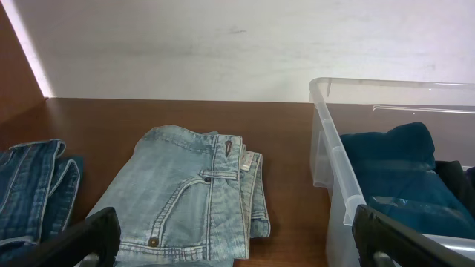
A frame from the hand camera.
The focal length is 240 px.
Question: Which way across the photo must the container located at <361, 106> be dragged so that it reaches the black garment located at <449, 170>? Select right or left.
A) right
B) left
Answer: A)

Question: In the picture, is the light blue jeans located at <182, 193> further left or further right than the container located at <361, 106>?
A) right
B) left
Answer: B)

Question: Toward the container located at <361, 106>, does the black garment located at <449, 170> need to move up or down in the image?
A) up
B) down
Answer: A)

